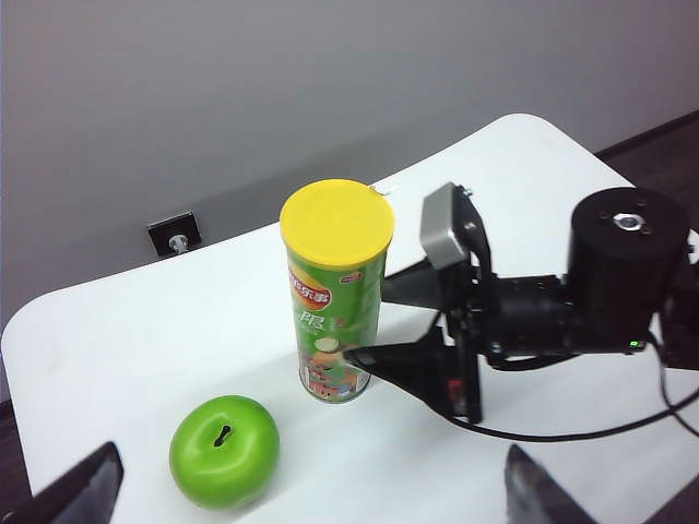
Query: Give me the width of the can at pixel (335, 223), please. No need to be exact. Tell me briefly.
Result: 61 millimeters
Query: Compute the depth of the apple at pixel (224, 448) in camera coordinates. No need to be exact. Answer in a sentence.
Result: The apple at pixel (224, 448) sits about 353 millimeters away.
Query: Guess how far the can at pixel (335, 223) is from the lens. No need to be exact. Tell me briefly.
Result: Estimated at 302 millimeters.
